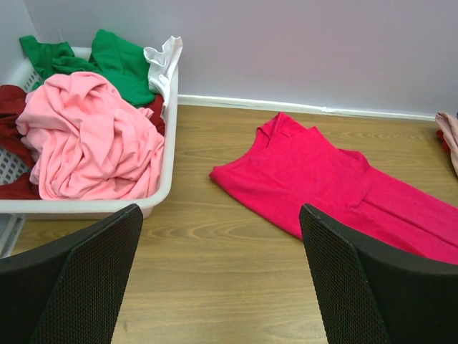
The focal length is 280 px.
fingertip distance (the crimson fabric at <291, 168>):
41.4 cm
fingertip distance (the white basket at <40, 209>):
28.3 cm
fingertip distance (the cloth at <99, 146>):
27.7 cm
